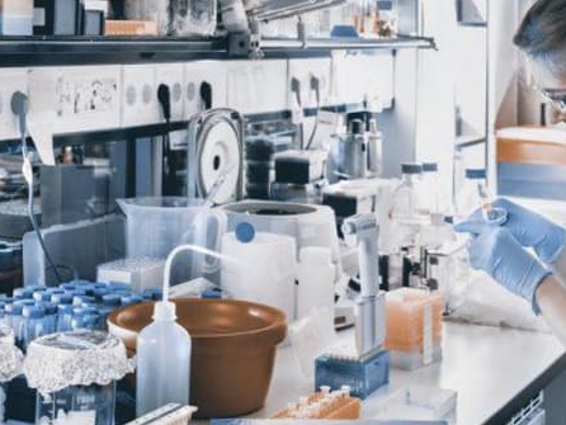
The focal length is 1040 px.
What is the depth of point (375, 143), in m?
2.971
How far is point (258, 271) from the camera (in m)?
2.021
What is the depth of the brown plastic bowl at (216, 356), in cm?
163.7
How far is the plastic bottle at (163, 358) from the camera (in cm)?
154.9
